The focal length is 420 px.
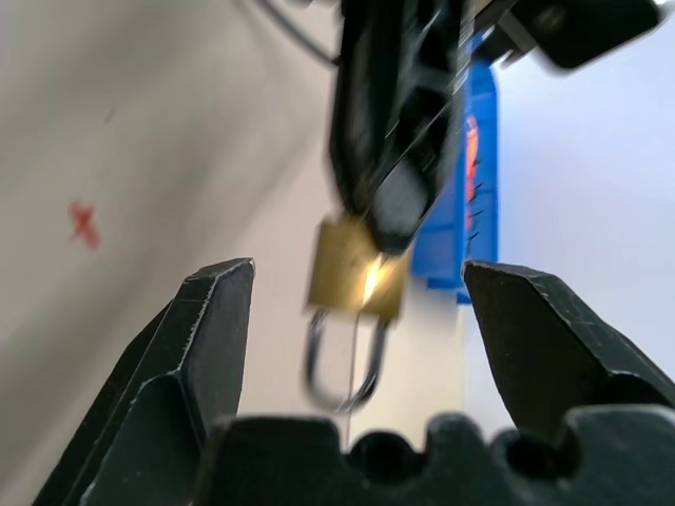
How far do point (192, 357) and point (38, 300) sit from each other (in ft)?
0.332

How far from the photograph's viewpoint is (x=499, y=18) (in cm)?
12.2

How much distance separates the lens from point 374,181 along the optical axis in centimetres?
8.9

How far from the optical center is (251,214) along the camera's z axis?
0.230 meters

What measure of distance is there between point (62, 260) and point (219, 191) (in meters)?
0.085

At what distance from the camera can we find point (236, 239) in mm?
218

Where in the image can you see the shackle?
[343,369]

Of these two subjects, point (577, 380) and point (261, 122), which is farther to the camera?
point (261, 122)

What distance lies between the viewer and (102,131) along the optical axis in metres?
0.153

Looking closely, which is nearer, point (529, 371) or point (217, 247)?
point (529, 371)

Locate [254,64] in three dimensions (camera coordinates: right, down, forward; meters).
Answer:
(-0.044, -0.107, 0.235)

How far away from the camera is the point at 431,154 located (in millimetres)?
94

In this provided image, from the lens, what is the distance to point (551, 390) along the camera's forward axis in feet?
0.225

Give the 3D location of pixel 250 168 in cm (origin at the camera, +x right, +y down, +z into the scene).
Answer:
(-4.5, -4.7, 23.0)

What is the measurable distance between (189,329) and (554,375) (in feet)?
0.196

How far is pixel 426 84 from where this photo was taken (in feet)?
0.297

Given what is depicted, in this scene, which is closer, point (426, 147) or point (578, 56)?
point (426, 147)

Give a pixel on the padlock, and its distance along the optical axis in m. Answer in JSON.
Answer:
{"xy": [353, 278], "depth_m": 0.101}

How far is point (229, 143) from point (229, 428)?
0.610 feet
